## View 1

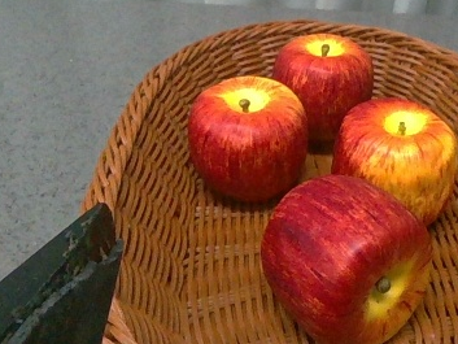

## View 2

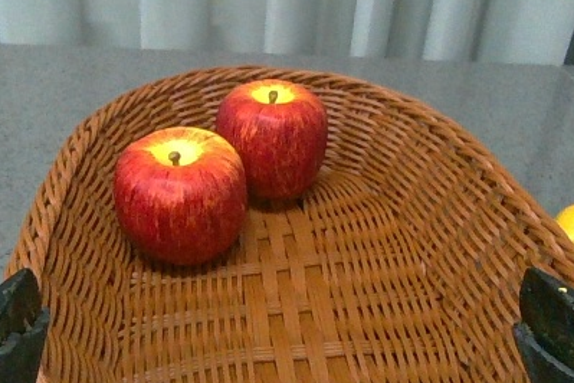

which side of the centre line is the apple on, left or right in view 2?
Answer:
left
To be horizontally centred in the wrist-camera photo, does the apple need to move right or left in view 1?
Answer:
left
